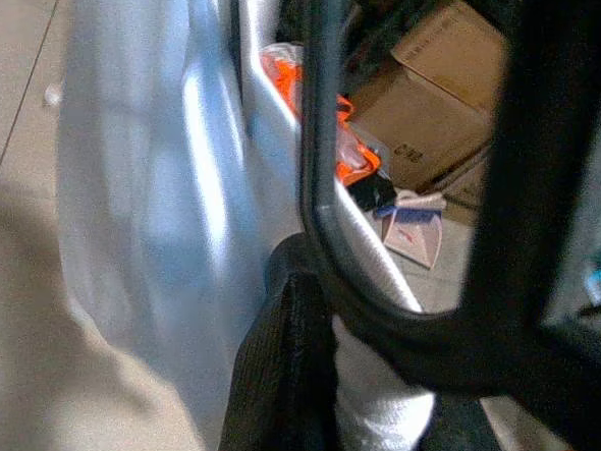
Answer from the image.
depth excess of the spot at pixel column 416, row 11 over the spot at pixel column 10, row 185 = 16.8 cm
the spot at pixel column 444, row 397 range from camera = 6.5 cm
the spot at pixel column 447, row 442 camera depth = 6.3 cm
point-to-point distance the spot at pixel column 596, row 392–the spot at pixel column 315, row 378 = 3.5 cm
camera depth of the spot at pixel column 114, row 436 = 70.7 cm
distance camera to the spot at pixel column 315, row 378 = 6.2 cm
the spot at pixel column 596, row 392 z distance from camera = 4.8 cm
